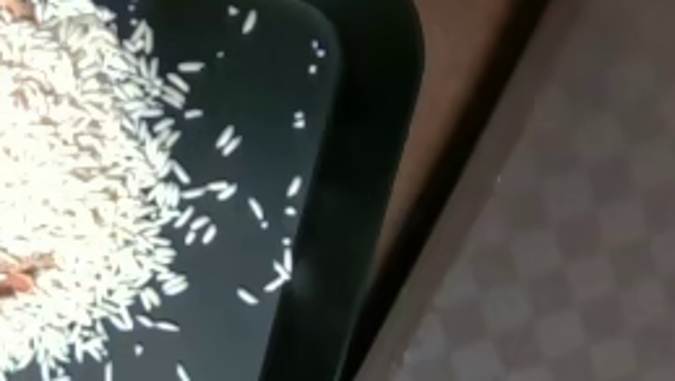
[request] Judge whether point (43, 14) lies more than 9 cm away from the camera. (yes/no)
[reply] yes
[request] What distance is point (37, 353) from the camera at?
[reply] 21.8 cm
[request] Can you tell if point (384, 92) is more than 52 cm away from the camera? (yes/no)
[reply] no
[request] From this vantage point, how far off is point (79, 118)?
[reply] 21.1 cm
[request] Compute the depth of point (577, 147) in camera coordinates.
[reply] 24.2 cm
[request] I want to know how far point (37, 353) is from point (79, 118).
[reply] 6.4 cm
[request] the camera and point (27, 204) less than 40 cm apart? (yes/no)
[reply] yes
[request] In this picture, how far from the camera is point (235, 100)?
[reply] 22.1 cm
